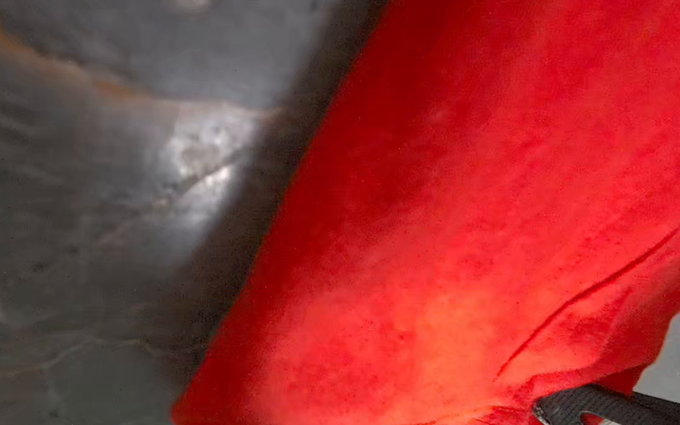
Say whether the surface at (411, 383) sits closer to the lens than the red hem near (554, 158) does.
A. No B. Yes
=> A
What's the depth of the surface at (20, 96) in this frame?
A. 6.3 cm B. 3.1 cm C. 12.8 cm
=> B
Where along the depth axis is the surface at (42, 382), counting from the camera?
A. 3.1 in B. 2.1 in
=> B
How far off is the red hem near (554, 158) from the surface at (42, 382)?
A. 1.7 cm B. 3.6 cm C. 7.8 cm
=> C
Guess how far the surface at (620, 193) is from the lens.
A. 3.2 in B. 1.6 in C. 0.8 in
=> A
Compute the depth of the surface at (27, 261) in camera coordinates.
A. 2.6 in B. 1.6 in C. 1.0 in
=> B
